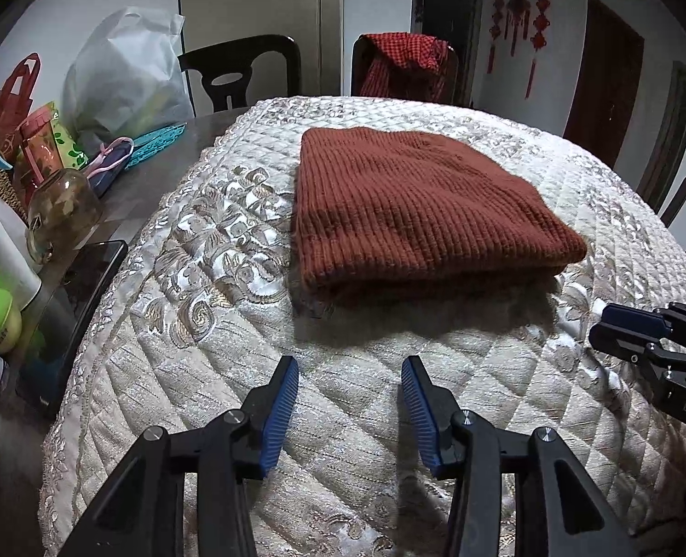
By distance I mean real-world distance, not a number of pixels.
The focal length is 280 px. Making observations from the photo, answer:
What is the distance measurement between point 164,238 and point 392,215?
0.593 feet

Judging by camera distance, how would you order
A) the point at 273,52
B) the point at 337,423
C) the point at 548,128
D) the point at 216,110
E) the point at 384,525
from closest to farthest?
the point at 384,525 → the point at 337,423 → the point at 273,52 → the point at 216,110 → the point at 548,128

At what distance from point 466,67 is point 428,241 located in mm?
3858

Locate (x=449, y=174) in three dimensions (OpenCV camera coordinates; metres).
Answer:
(0.076, -0.075, 0.184)

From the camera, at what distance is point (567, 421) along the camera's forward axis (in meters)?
0.10

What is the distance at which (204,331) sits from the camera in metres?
0.14

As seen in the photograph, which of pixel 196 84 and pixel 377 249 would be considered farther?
pixel 196 84

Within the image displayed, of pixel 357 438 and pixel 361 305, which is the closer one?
pixel 357 438

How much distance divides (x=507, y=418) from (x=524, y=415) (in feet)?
0.04

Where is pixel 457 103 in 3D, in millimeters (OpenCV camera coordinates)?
(1448, -2262, 2896)

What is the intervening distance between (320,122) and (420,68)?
26.45 inches

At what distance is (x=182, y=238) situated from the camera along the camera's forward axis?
0.642 ft

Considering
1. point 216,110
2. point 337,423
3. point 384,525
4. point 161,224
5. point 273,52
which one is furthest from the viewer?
point 216,110

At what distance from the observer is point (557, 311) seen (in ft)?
0.49

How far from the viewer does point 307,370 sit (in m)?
0.13

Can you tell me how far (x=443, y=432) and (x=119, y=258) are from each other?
0.25 meters

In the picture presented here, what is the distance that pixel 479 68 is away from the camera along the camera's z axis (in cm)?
242.2

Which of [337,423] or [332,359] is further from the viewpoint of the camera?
[332,359]

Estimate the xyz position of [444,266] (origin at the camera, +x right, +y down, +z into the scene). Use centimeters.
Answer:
(5.0, -0.6, 13.2)

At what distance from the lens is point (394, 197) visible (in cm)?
14.6

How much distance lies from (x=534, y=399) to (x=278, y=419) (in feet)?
0.41

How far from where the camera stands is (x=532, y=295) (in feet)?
0.52

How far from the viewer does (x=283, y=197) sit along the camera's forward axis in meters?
0.23
